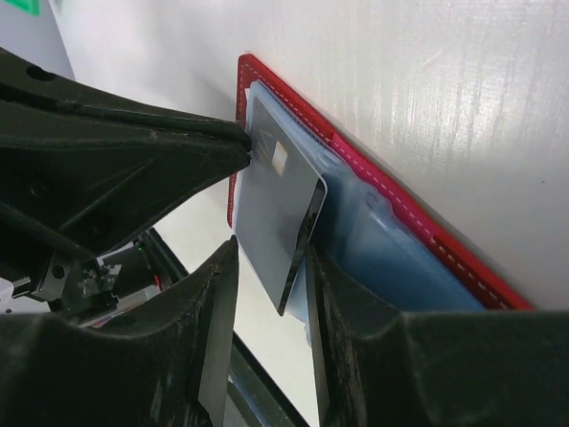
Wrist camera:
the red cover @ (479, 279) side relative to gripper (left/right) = right
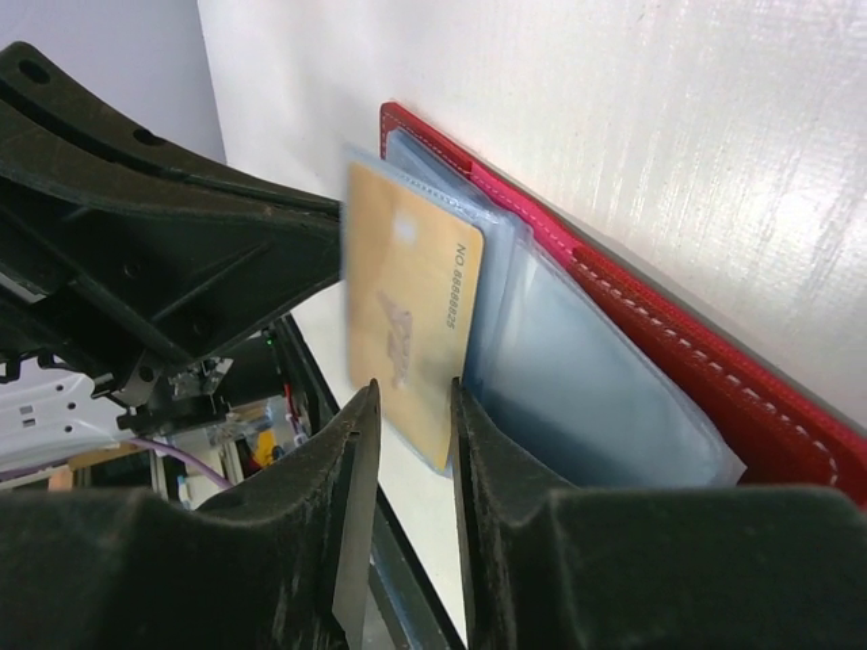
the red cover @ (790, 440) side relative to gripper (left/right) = right
